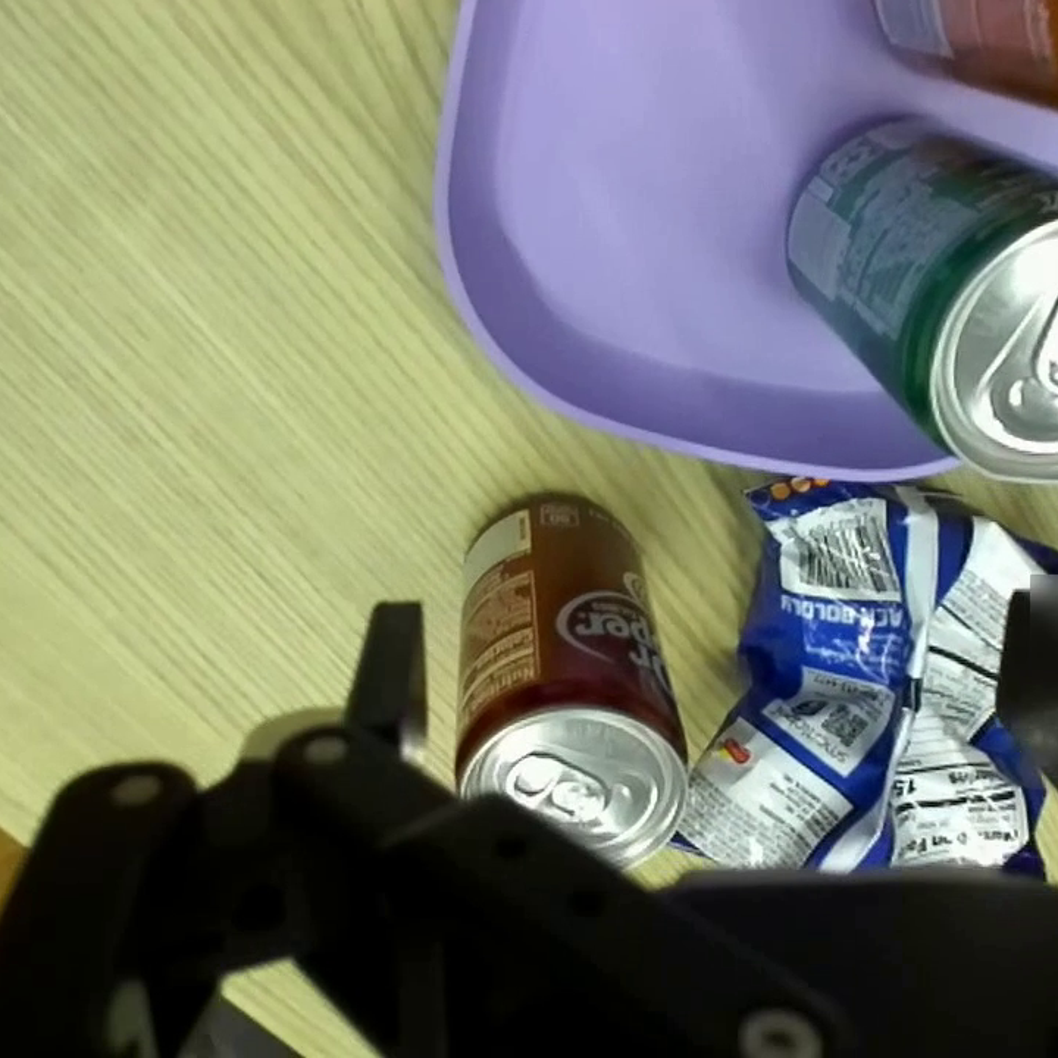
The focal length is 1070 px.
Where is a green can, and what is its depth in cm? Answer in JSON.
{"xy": [1014, 291], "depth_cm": 19.4}
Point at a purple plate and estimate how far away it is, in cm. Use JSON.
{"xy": [642, 115], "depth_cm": 27.9}
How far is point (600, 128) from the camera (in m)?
0.280
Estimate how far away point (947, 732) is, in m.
0.320
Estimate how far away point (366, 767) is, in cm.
10.9
